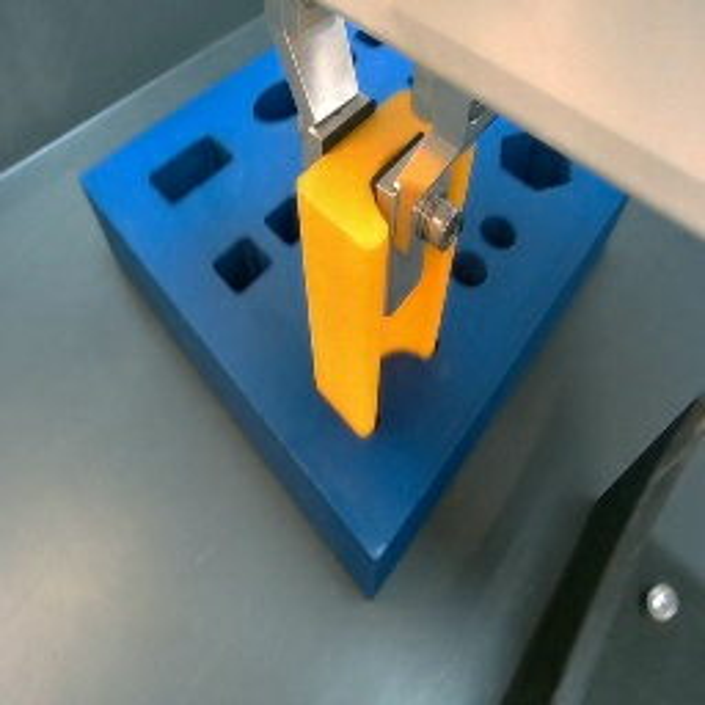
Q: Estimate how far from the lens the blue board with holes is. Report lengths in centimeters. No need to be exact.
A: ~23 centimeters
